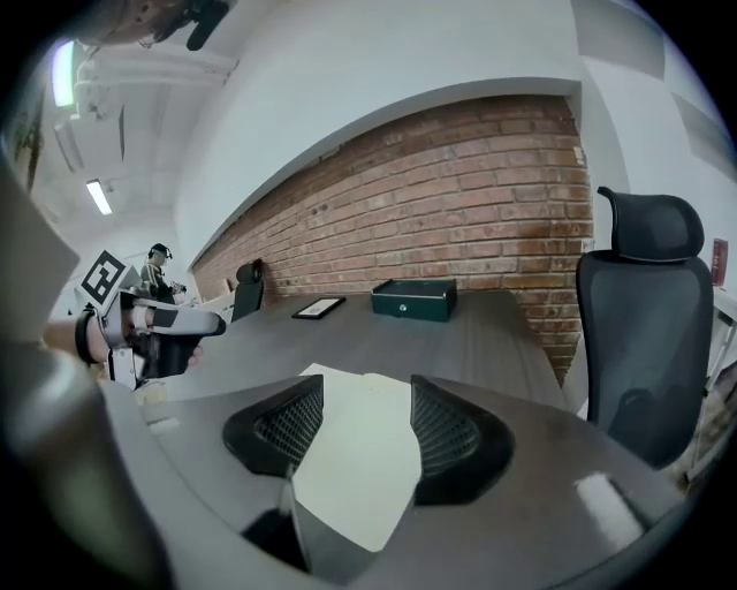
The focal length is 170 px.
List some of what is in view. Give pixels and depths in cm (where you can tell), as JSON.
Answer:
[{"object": "brick wall", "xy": [438, 219], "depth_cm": 57.4}, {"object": "page", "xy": [352, 473]}]

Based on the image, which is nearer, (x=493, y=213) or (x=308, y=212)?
(x=493, y=213)

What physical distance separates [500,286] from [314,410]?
69.1 centimetres

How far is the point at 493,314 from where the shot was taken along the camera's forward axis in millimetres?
409

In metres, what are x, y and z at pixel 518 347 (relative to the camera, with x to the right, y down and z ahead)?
(0.307, 0.110, 0.271)

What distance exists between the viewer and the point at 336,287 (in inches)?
36.30

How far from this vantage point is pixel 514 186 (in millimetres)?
409

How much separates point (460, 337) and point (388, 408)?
0.237 metres

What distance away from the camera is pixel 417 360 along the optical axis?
328 millimetres

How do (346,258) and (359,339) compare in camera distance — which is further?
(346,258)

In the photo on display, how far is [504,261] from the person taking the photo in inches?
19.84

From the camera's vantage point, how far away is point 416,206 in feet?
1.956

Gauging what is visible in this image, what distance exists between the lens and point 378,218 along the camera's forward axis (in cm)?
68.4

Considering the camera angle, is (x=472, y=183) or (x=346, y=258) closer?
(x=472, y=183)

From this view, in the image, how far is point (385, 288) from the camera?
1.953 ft

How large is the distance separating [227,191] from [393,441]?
5.312 feet

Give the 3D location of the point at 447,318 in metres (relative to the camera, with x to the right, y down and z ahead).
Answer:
(0.221, 0.071, 0.436)

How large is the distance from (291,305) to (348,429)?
2.564 ft
